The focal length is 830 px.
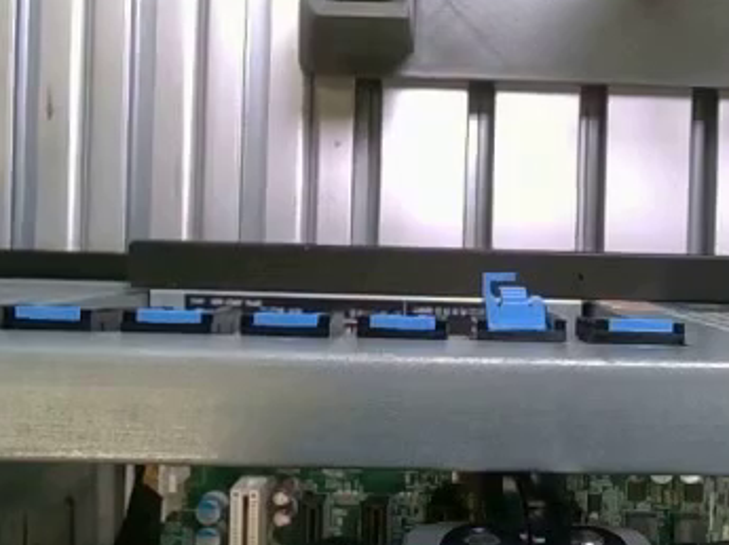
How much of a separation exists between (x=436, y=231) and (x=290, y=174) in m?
0.054

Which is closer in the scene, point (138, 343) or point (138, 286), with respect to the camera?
point (138, 343)

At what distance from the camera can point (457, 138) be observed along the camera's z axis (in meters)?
0.288

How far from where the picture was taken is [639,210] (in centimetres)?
28.3

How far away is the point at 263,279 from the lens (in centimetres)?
28.1

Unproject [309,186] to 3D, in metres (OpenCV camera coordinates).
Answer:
(-0.018, -0.030, 0.292)

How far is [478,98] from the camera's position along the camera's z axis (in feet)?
0.943

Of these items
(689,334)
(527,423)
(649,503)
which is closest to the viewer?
(527,423)

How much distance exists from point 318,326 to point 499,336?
1.20 inches

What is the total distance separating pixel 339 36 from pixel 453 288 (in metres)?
0.089

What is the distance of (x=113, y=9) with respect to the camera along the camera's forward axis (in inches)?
11.67

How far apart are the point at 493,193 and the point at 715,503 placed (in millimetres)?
128

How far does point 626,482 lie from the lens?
0.267 meters

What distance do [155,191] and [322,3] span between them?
0.090 metres

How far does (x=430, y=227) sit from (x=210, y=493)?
0.375ft

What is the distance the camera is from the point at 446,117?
28.8cm

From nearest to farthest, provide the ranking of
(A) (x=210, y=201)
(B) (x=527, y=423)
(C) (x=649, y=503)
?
1. (B) (x=527, y=423)
2. (C) (x=649, y=503)
3. (A) (x=210, y=201)

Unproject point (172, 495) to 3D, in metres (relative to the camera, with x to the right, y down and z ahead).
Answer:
(-0.059, 0.069, 0.266)

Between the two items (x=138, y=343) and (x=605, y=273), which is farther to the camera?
(x=605, y=273)

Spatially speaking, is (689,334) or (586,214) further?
(586,214)

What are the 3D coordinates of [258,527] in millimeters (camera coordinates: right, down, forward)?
(-33, 80, 267)

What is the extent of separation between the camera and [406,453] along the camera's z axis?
12.0 centimetres

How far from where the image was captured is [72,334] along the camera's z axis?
0.138 m
